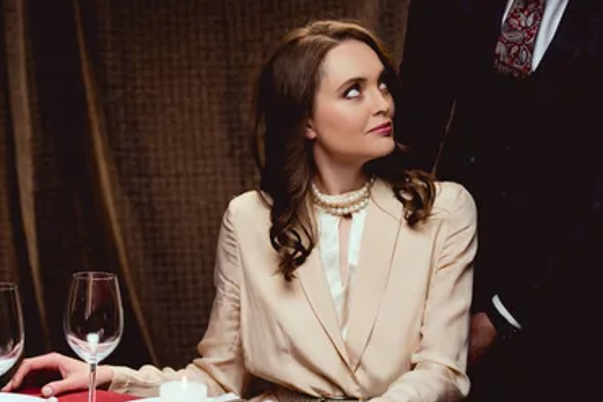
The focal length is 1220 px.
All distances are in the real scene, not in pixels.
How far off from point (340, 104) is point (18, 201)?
149 centimetres

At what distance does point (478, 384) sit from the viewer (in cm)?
300

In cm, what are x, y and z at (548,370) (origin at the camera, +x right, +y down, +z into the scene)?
(59, 40, 290)

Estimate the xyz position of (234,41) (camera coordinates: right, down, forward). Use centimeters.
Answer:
(-20, -48, 369)

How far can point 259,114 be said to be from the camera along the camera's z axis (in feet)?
8.92

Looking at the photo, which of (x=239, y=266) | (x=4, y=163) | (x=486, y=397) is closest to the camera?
(x=239, y=266)

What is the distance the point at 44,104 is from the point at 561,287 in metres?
1.74

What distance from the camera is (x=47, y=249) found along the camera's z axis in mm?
3671

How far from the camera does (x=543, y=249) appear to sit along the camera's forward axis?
2698 mm

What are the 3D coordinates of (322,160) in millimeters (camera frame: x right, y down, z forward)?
(45, -87, 2610)

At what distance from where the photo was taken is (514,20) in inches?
107

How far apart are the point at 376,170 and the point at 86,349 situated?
2.95ft

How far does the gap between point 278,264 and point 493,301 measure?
0.49m

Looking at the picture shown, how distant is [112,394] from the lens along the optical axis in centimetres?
225

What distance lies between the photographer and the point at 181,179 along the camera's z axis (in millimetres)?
3735

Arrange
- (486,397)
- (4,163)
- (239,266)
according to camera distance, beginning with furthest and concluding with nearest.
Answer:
(4,163) > (486,397) > (239,266)

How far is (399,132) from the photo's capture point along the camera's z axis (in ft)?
9.59

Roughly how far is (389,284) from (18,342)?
86cm

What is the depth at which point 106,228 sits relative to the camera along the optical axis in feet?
12.2

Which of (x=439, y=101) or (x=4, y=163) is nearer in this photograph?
(x=439, y=101)

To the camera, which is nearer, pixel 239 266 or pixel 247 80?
pixel 239 266

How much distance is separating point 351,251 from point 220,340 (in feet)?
1.09

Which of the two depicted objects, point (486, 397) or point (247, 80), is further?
point (247, 80)
